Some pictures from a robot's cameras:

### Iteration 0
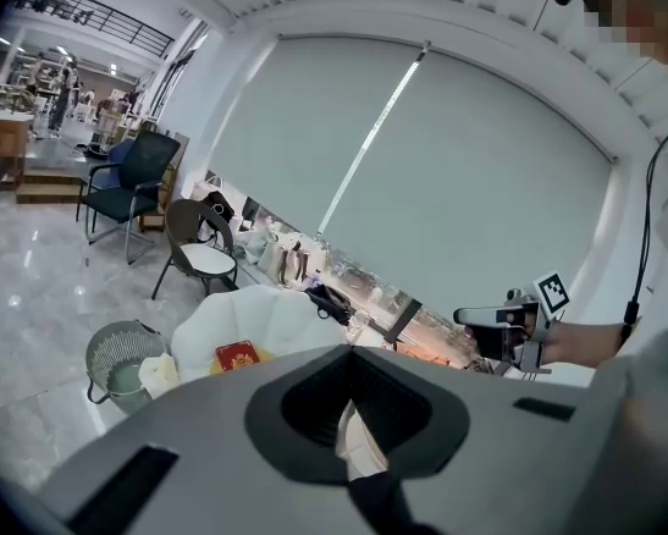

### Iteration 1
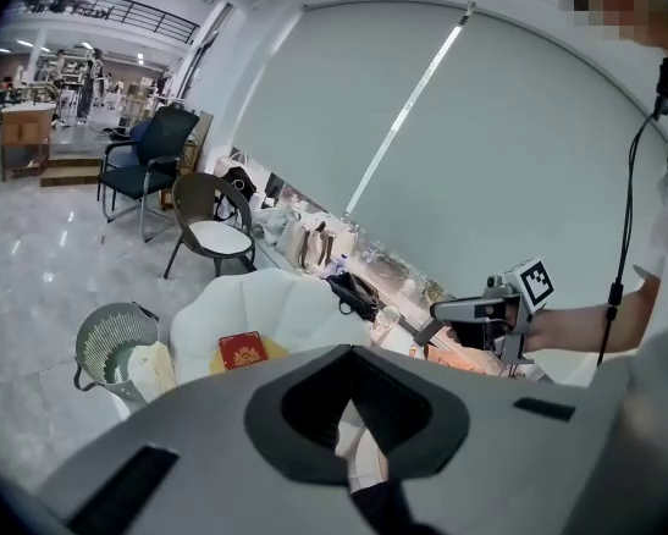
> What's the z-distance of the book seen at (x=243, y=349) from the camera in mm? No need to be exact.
around 701 millimetres
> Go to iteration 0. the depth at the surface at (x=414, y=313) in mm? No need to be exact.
around 1158 millimetres
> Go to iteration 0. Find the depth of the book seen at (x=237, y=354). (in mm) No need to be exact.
around 790 millimetres
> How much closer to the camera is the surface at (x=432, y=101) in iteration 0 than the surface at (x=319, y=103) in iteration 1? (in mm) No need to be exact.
187 millimetres
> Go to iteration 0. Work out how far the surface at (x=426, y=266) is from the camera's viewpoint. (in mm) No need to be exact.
around 1048 millimetres
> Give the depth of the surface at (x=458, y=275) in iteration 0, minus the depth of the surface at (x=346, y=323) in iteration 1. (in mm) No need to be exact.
192 millimetres
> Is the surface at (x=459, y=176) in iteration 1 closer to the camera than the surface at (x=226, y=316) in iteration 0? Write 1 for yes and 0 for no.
1
